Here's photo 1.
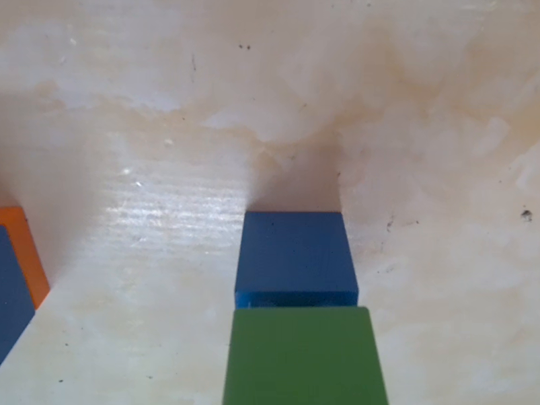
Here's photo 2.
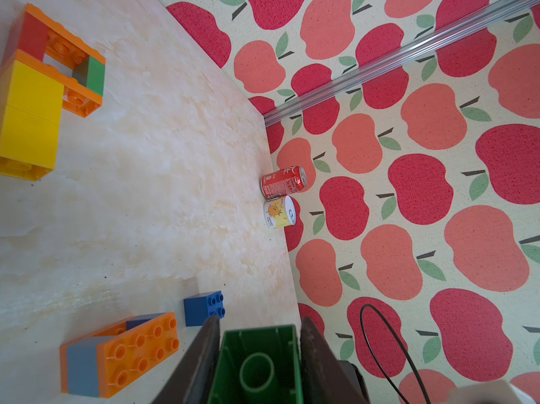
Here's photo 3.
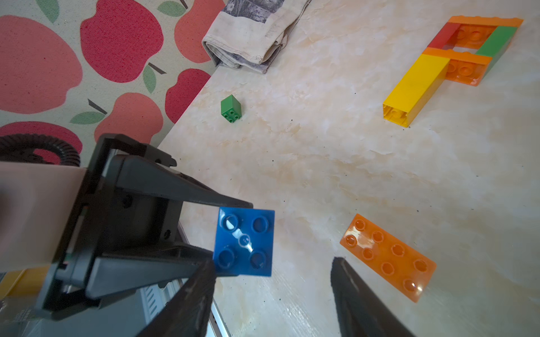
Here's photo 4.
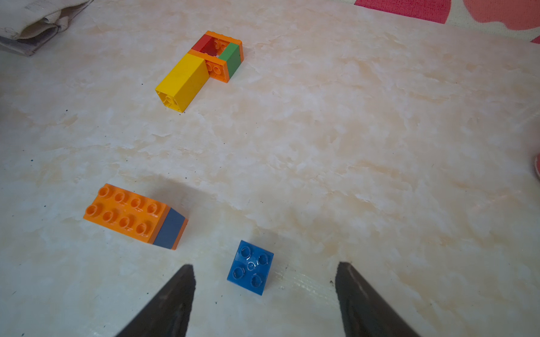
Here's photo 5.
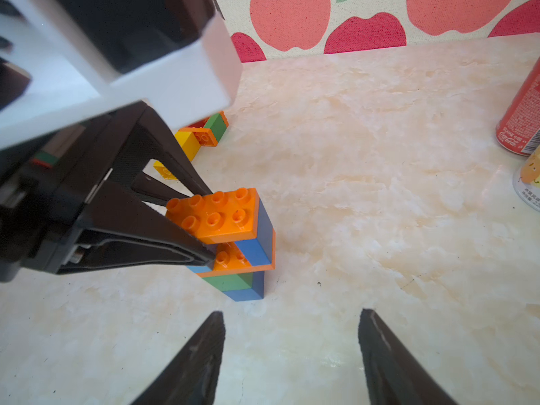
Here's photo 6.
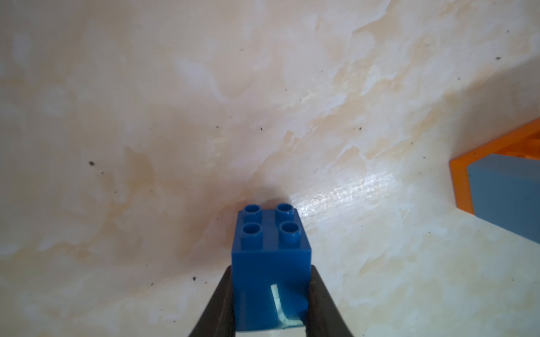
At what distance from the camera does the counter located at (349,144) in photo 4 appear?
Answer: Roughly 27.8 cm
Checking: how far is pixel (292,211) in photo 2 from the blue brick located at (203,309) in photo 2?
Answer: Roughly 38.4 cm
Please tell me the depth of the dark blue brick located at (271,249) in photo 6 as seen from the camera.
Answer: Roughly 7.8 cm
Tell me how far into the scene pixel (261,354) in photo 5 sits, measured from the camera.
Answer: Roughly 22.1 cm
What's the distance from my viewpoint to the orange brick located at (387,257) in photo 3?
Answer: Roughly 15.7 cm
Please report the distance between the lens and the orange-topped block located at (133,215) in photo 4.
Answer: Roughly 17.3 cm
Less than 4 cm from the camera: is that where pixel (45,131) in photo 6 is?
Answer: No
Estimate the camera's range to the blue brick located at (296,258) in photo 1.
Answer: Roughly 12.0 cm
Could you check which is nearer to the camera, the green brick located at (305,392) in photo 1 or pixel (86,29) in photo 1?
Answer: The green brick located at (305,392) in photo 1
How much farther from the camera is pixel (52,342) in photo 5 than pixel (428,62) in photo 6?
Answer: 18.6 cm
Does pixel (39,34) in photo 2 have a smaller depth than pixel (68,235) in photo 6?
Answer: No
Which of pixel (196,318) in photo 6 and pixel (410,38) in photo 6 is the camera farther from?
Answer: Pixel (196,318) in photo 6
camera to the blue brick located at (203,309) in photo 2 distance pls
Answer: Roughly 27.8 cm
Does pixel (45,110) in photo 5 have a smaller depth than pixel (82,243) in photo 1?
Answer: Yes
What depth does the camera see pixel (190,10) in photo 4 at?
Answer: Roughly 40.1 cm
